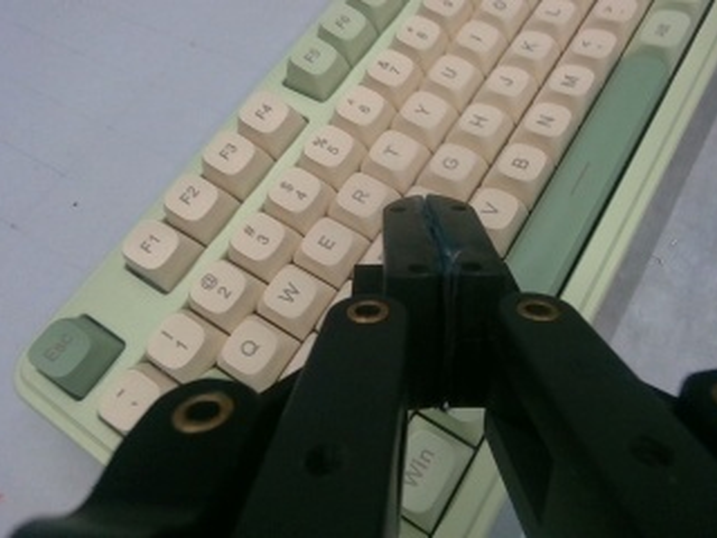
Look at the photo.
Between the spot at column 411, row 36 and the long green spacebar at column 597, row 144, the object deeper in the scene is the spot at column 411, row 36.
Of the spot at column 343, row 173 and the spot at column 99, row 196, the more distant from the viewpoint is the spot at column 99, row 196.
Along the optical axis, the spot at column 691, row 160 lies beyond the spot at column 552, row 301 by 9 cm.
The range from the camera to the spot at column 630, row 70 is 16 cm.
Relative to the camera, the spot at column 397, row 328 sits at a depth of 7 cm.
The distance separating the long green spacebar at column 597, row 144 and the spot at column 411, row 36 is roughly 8 cm.
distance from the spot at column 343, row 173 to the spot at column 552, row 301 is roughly 10 cm
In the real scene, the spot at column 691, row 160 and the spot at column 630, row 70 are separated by 4 cm, point to point.
